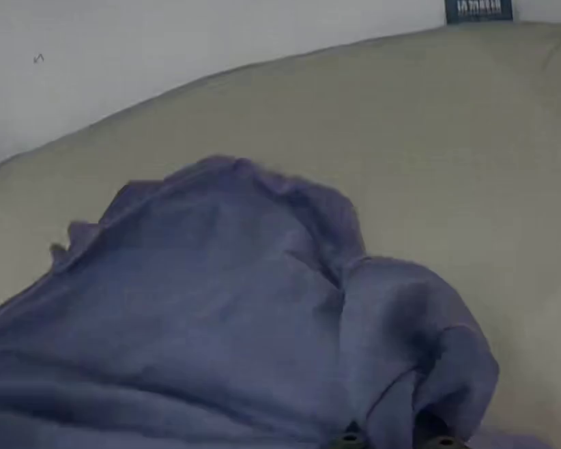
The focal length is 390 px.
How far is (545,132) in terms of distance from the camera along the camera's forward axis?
35.3cm

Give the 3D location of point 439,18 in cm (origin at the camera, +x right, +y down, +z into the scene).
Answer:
(36.5, -53.5, 84.0)

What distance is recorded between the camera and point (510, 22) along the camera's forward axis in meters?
0.749

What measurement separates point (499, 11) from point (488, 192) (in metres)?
0.780

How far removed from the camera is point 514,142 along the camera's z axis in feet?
1.178

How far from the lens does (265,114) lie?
64.0 cm

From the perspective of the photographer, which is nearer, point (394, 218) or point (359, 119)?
point (394, 218)

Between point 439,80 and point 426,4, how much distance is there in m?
0.441

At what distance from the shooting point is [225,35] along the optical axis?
3.147ft

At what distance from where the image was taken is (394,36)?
844mm

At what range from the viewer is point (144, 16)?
0.950 metres

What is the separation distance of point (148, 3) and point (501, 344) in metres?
1.105

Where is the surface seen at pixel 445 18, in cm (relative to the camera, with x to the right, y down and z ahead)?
(37.8, -53.6, 83.5)

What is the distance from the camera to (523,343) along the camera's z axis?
0.204 meters

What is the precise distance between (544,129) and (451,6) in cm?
64.5

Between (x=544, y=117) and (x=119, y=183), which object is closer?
(x=544, y=117)

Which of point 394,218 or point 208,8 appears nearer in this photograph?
point 394,218

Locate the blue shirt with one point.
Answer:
(204,338)
